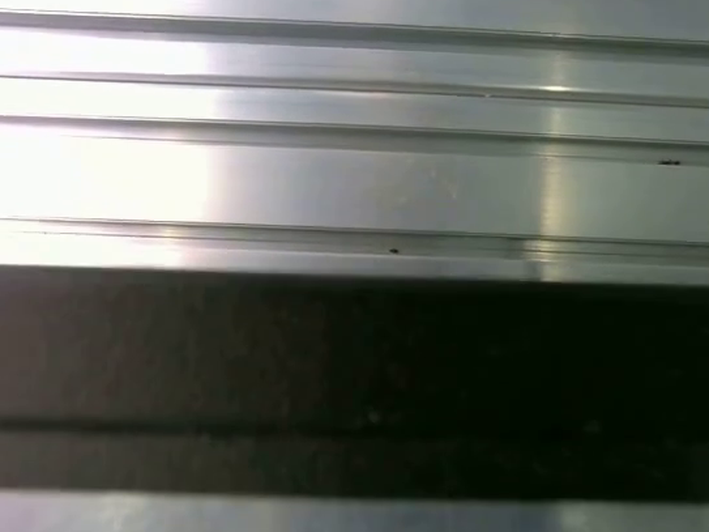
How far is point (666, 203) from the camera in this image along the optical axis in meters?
0.195

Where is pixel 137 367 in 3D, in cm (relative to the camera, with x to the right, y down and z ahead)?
(-8.4, 3.9, 20.2)

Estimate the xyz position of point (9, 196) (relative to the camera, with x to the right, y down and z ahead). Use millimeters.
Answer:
(-132, -27, 201)

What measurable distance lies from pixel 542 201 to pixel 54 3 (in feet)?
0.661

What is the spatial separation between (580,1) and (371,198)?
11.2 centimetres

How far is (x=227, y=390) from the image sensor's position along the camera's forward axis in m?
0.201

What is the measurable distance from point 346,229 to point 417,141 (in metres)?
0.044

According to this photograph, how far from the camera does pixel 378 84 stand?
0.201 meters

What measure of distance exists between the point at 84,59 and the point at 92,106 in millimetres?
18

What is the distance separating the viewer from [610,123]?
199 millimetres

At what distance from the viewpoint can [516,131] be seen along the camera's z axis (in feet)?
0.653

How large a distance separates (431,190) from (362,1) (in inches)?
3.04

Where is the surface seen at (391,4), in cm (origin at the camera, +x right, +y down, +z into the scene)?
(1.4, -10.1, 19.9)

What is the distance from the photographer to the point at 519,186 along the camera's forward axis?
198 millimetres

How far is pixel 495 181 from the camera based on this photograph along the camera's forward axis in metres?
0.198

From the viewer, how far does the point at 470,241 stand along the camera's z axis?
19.6 centimetres

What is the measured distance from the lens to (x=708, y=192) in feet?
0.639

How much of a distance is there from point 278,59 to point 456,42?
0.226ft
